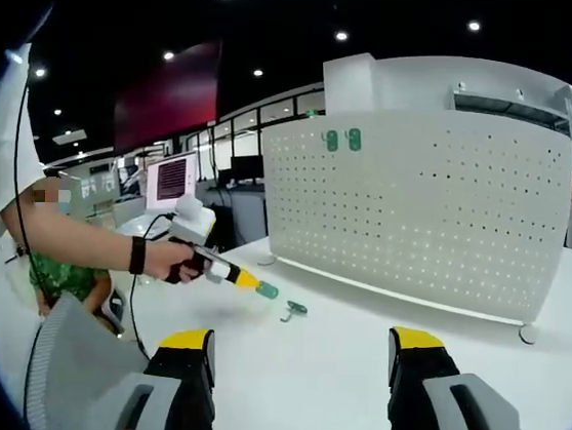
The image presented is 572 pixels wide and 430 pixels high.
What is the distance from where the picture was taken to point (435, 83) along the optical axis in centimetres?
181.1

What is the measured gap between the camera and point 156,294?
444 mm

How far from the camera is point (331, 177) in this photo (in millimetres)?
445

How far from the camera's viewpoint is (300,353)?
10.96 inches

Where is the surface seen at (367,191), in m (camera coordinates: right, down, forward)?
(0.156, -0.047, 0.396)

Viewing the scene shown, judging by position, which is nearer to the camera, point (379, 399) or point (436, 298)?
point (379, 399)

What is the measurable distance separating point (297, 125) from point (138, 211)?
12.755 feet

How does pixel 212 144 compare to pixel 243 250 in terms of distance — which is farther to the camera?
pixel 212 144

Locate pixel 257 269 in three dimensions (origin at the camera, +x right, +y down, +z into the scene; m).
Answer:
(-0.077, 0.145, 0.567)

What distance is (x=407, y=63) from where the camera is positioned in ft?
6.432

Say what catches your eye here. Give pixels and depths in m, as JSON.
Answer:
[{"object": "white table", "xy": [329, 387], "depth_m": 0.211}]

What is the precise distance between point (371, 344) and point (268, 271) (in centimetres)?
33.5

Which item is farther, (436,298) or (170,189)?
(170,189)

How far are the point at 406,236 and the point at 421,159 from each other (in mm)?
145

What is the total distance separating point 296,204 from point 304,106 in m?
3.849

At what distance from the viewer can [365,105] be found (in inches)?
90.89

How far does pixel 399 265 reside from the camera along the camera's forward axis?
377 mm

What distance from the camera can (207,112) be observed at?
61.7 centimetres
